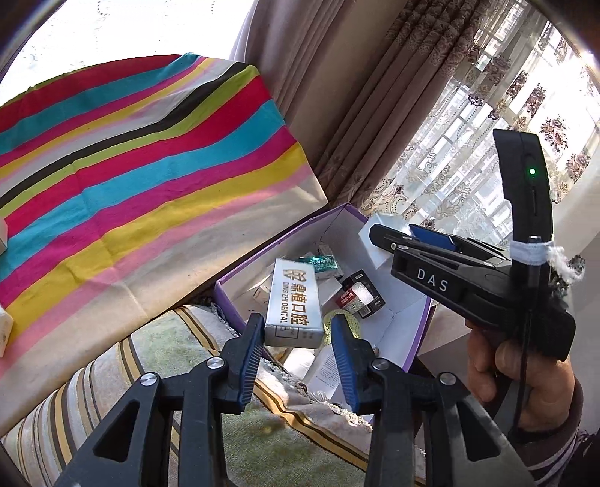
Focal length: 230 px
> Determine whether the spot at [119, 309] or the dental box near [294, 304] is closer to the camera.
dental box near [294, 304]
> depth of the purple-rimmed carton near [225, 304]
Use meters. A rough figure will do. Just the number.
0.23
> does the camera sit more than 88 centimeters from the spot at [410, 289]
no
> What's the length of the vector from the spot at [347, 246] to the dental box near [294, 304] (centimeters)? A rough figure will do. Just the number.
37
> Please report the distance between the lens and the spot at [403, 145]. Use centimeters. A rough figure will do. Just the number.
80
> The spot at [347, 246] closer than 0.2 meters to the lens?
no
